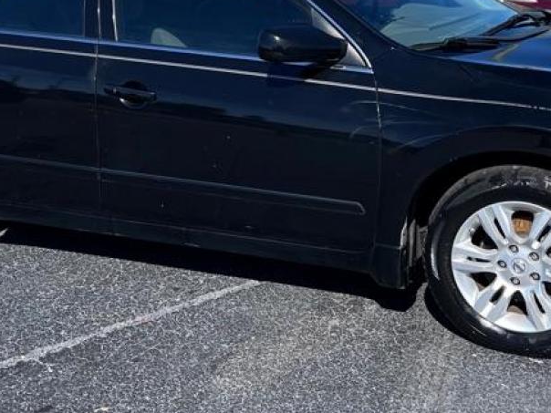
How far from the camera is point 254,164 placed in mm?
4002

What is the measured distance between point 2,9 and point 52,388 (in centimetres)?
188

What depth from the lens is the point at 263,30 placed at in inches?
156

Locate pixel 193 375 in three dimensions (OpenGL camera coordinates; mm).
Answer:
(-298, -611, -3738)

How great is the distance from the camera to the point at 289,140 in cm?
392

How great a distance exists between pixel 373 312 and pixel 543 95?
1.19 meters

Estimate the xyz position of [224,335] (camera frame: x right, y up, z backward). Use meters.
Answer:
(-0.20, -0.51, -4.03)

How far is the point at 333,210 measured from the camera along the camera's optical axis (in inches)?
154

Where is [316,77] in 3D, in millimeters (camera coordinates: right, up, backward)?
(156, 496, -3869)

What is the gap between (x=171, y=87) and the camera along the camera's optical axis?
13.5 feet

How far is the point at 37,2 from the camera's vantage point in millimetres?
4522

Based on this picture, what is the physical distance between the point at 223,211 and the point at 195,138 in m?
0.32

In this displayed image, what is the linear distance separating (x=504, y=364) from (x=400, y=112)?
3.28 ft

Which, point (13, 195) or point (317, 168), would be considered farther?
point (13, 195)

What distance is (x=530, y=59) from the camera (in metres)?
3.84

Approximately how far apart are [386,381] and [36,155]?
6.18 feet

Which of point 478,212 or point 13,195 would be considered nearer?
point 478,212

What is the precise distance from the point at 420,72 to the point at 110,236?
1.92 m

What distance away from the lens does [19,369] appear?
3.82 meters

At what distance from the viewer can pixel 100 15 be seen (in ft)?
14.2
